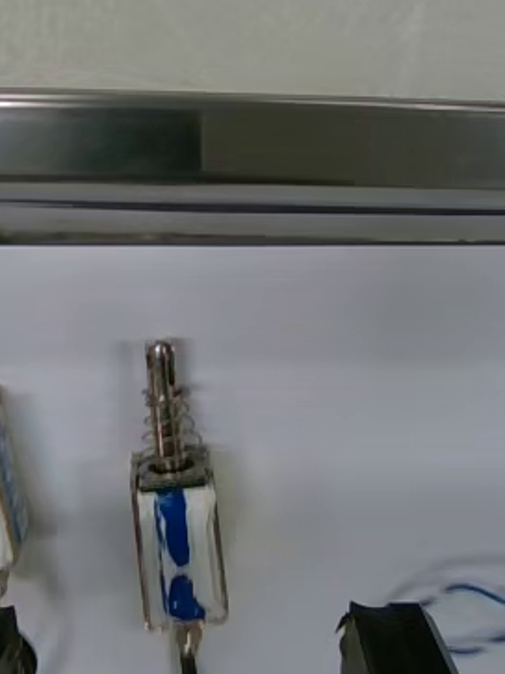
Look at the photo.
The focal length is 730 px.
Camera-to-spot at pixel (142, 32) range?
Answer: approx. 12.1 centimetres
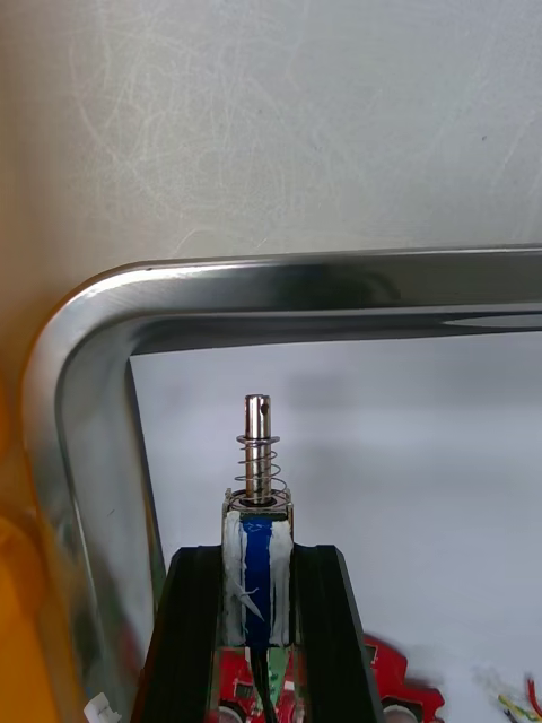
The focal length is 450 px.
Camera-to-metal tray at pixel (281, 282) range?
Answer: approx. 9.7 centimetres
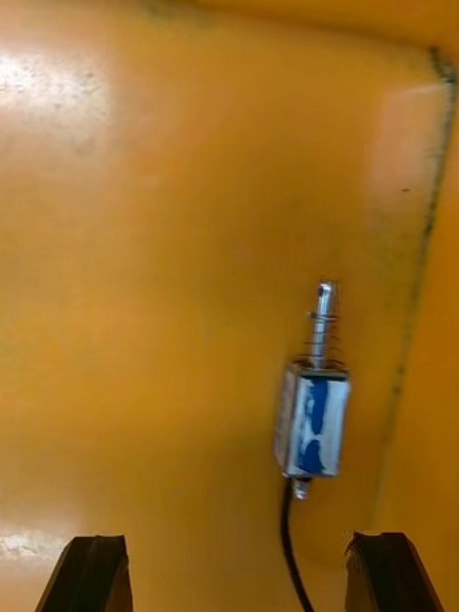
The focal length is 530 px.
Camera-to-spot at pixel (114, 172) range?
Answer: approx. 13.4 centimetres
